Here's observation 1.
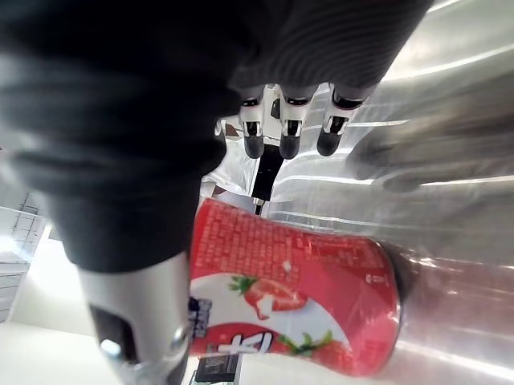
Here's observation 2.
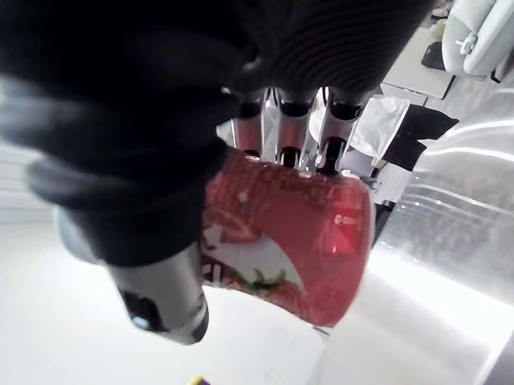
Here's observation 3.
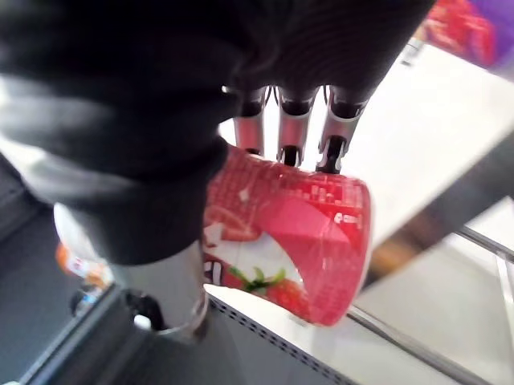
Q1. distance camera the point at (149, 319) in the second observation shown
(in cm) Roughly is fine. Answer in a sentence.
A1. The camera is 8 cm from the point at (149, 319) in the second observation shown.

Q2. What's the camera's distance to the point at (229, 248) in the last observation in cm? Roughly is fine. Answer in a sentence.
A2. It's 10 cm away.

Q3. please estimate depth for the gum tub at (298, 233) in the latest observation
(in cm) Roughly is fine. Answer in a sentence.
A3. The camera is 10 cm from the gum tub at (298, 233) in the latest observation.

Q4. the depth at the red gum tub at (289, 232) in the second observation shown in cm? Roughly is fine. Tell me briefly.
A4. Around 10 cm.

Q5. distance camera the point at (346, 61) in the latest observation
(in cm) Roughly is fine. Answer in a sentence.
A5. The depth is 7 cm.

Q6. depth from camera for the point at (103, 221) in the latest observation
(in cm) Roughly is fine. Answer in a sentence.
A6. It's about 6 cm away.

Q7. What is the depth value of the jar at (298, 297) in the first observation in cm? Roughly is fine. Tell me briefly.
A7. About 10 cm from the camera.

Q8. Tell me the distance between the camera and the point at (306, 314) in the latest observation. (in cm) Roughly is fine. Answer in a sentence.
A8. It's 10 cm away.

